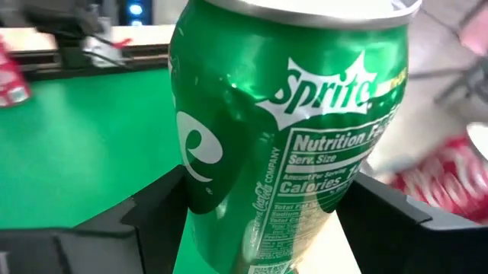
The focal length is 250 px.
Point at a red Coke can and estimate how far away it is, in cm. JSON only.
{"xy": [14, 87], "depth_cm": 40.1}
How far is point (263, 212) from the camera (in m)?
0.07
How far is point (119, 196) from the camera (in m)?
0.37
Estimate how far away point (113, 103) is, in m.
0.48
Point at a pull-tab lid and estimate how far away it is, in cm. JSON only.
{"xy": [349, 14], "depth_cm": 4.8}
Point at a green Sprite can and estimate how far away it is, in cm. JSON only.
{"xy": [288, 75], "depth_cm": 5.4}
